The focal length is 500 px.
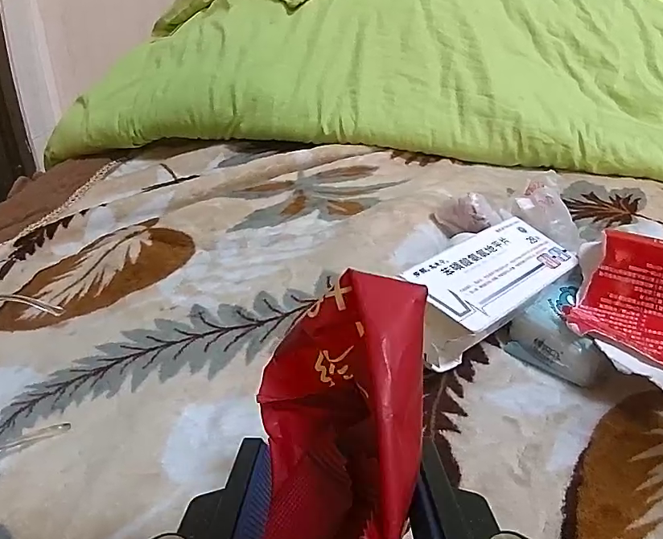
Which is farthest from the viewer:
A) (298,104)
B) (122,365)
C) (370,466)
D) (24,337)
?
(298,104)

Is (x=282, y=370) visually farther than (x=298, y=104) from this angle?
No

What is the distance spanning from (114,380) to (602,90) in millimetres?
583

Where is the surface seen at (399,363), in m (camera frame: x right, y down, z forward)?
(0.013, 0.017, 0.090)

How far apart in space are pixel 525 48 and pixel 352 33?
205 millimetres

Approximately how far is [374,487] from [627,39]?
677 mm

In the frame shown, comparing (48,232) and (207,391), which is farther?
(48,232)

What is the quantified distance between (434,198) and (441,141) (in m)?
0.171

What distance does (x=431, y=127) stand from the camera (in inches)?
19.34

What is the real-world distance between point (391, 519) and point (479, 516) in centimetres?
1.8

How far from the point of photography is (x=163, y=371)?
0.779 ft

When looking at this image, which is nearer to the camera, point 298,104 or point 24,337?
point 24,337

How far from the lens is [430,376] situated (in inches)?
8.92

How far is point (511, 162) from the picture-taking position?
48.8 cm

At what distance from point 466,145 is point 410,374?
1.445 feet

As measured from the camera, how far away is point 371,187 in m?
0.447

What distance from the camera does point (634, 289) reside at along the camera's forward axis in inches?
8.76

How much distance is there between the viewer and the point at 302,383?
10.1 centimetres

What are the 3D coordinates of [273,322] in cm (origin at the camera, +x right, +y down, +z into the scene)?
(-3.1, 2.9, 26.8)

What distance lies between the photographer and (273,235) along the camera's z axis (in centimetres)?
36.6

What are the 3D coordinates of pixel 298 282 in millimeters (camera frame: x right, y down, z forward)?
(-20, 8, 300)

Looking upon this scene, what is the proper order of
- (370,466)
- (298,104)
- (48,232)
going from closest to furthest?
(370,466) < (48,232) < (298,104)

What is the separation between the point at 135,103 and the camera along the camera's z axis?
0.534 meters
